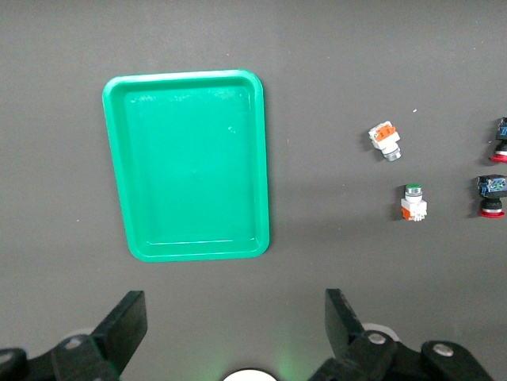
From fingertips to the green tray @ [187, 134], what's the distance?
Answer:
42.8 cm
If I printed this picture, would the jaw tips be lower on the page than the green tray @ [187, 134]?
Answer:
yes
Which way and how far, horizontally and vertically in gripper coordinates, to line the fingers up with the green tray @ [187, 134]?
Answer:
11.1 cm left, 13.3 cm up
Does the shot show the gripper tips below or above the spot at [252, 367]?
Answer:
above
